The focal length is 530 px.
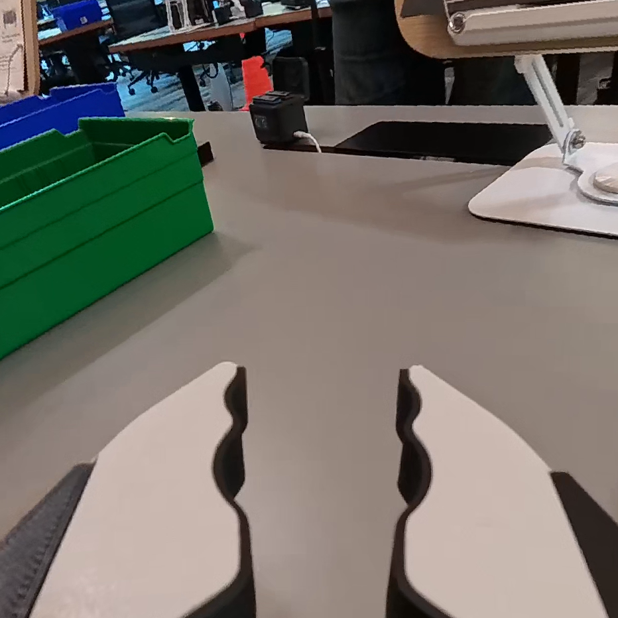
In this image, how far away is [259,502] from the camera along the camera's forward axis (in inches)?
9.97

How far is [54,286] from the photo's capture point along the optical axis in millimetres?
456

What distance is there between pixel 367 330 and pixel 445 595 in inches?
11.69

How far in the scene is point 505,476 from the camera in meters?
0.088

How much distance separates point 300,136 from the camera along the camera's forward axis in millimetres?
785

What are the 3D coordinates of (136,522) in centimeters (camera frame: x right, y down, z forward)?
(-2.6, 3.3, 7.8)

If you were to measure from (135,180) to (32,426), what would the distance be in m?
0.232

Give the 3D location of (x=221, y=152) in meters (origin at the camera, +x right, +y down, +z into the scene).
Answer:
(-0.122, -0.208, 0.814)

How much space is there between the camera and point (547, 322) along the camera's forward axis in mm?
327

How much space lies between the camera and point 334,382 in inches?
12.71

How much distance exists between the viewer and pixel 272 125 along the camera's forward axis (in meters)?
0.765

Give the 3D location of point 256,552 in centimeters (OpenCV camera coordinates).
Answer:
(-2.4, 11.3, 23.0)

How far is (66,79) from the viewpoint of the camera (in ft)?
15.220

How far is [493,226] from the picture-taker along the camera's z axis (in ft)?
1.472

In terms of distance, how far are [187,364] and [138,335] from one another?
0.072 meters
